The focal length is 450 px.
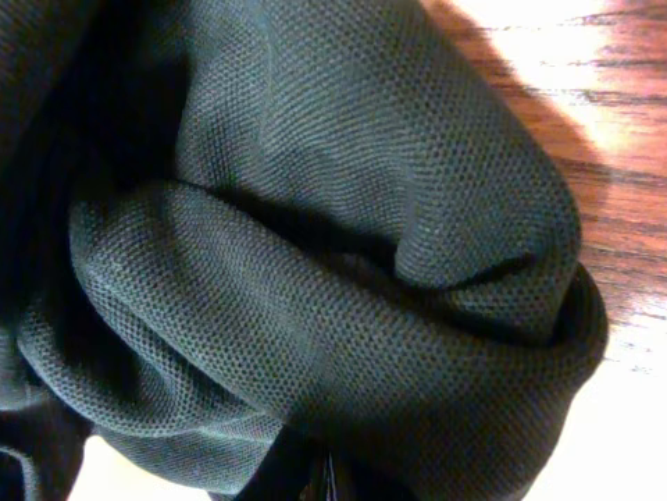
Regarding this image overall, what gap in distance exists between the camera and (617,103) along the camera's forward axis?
0.062m

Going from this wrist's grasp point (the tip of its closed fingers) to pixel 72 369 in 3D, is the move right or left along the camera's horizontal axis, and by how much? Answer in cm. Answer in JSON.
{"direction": "left", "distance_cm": 4.5}

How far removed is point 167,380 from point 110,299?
0.018 metres

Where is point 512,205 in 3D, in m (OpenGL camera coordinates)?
(0.025, 0.006, -0.064)

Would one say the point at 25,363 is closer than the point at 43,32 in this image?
No

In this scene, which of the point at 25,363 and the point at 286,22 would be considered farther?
the point at 25,363

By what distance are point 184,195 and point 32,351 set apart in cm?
3.9

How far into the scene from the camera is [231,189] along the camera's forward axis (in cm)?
8.2

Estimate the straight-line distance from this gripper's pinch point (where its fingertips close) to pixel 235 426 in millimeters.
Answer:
20

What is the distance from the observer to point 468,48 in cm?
6.8

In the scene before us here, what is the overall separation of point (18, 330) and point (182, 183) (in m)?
0.039

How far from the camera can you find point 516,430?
6.7 centimetres

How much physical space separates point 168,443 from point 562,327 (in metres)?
0.098

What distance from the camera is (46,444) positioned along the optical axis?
4.41 inches

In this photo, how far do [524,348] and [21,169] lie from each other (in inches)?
3.47

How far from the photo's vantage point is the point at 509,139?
62 mm

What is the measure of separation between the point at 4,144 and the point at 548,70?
81mm

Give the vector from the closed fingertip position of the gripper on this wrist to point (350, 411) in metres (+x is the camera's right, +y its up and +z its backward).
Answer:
(0.004, 0.009, 0.025)

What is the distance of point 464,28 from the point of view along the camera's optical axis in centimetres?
6.7

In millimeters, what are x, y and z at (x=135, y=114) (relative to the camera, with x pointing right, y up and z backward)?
(-38, 26, -85)

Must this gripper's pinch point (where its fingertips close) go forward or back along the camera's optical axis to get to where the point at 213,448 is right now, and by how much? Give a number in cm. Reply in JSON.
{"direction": "forward", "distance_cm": 1.9}

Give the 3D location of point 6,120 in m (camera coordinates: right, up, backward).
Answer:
(-0.048, 0.019, -0.065)

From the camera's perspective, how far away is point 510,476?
69mm

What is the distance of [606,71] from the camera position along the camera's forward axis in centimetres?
6.1
